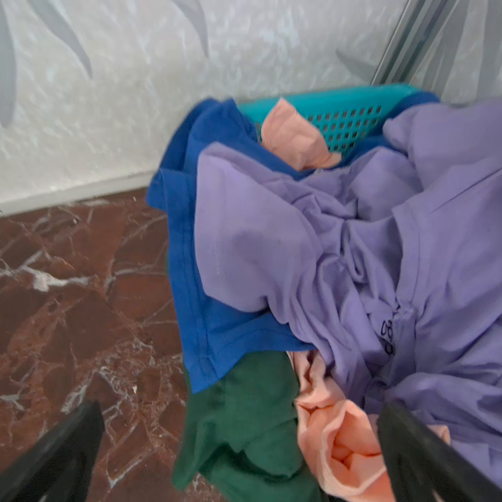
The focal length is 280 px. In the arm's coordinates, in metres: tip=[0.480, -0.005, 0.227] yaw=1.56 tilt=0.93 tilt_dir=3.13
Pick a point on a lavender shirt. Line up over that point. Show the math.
Lavender shirt: at (388, 243)
Spot straight below the gripper: (234, 409)
Error right in the image ≈ 0.130 m
Error up in the image ≈ 0.113 m
Image right, in the arm's axes = (cos(yaw), sin(yaw)) = (cos(1.56), sin(1.56)) = (0.011, 1.000)
Image up, in the arm's axes = (-sin(yaw), cos(yaw)) = (-1.000, 0.011)
Move = error right * image right + error up * image up = 0.130 * (0.011, 1.000) + 0.113 * (-1.000, 0.011) = (-0.112, 0.131) m
Goal = tip + move = (0.480, -0.005) + (-0.112, 0.131) = (0.368, 0.126) m
Length of the move = sqrt((-0.112)^2 + 0.131^2) = 0.172 m
Lined up before moving (within 0.02 m)? 0.172 >= 0.02, so no
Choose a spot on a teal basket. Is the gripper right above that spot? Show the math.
Teal basket: at (345, 113)
Spot straight below the gripper: (234, 409)
Error right in the image ≈ 0.134 m
Error up in the image ≈ 0.290 m
Image right, in the arm's axes = (cos(yaw), sin(yaw)) = (cos(1.56), sin(1.56)) = (0.011, 1.000)
Image up, in the arm's axes = (-sin(yaw), cos(yaw)) = (-1.000, 0.011)
Move = error right * image right + error up * image up = 0.134 * (0.011, 1.000) + 0.290 * (-1.000, 0.011) = (-0.289, 0.137) m
Goal = tip + move = (0.480, -0.005) + (-0.289, 0.137) = (0.191, 0.132) m
Length of the move = sqrt((-0.289)^2 + 0.137^2) = 0.320 m
Lined up (within 0.02 m)? 0.320 >= 0.02, so no
